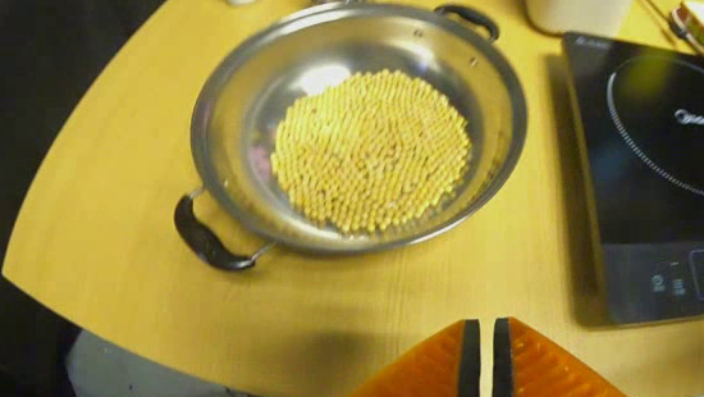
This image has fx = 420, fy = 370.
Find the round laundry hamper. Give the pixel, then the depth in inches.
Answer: There isn't a round laundry hamper in this view.
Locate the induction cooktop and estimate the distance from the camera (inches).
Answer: x=691, y=167, 9.8 inches
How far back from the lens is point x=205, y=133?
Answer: 12.8 inches or so.
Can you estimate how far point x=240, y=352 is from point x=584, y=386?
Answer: Close to 9.7 inches.
